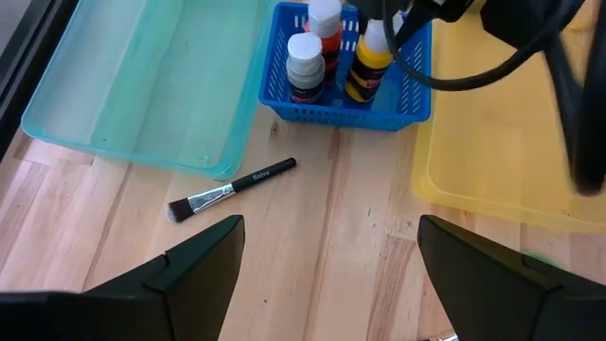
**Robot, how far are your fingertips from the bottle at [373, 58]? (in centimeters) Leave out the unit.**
19.7

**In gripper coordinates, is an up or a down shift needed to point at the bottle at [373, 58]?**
up

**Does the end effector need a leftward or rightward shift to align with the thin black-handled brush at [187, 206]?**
left

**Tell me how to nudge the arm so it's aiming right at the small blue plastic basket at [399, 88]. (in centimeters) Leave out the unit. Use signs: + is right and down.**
(+9.1, -2.9)

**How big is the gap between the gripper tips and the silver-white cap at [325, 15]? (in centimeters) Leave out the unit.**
19.6

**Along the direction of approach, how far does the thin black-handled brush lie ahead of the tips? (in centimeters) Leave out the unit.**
17.4

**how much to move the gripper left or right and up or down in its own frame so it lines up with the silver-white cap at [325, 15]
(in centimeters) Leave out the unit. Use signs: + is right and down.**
(+0.5, -9.1)

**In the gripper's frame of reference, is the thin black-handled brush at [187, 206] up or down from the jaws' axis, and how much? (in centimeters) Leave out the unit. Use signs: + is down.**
+7.8

